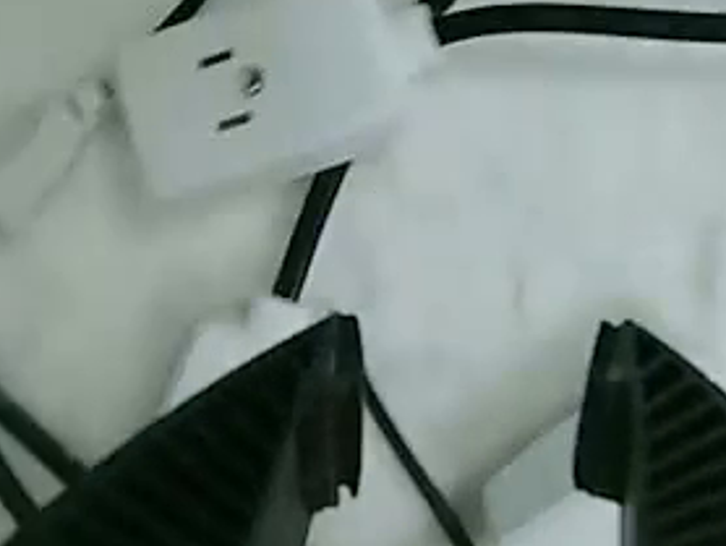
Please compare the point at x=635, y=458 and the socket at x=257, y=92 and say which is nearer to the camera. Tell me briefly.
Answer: Looks like the point at x=635, y=458.
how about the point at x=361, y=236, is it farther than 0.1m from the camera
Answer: Yes
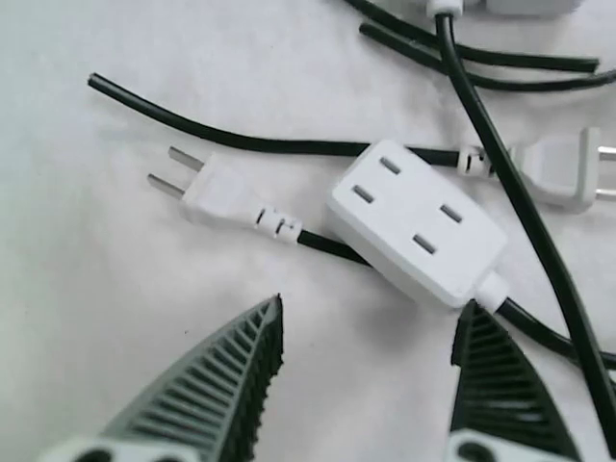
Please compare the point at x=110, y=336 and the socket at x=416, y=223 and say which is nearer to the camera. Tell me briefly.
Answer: Looks like the socket at x=416, y=223.
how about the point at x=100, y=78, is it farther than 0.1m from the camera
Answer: Yes
